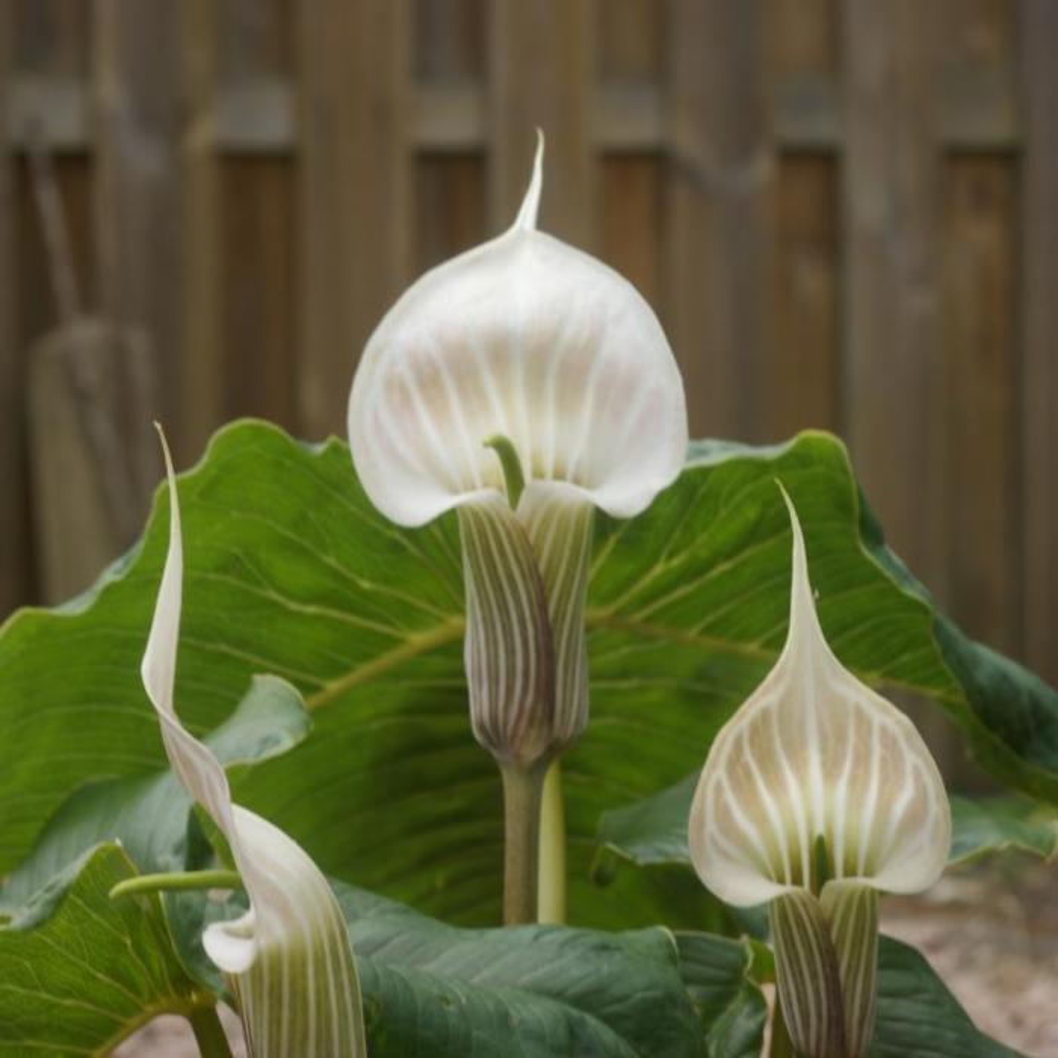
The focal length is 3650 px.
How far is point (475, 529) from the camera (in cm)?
85.1
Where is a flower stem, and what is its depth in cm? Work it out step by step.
Pixel: (520, 841)
Endpoints: (519, 924), (522, 767)
Apparent span = √((522 − 519)² + (924 − 767)²) = 157 px
Physical span ≈ 3.8 cm
Depth = focal length × physical span / apparent span = 3650 × 3.8 / 157 = 88.3 cm
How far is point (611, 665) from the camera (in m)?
1.11
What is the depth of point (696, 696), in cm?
111.6
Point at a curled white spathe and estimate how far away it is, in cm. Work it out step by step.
Pixel: (816, 779)
Endpoints: (783, 491), (816, 887)
Apparent span = √((816 − 783)² + (887 − 491)²) = 397 px
Physical span ≈ 8.6 cm
Depth = focal length × physical span / apparent span = 3650 × 8.6 / 397 = 79.1 cm
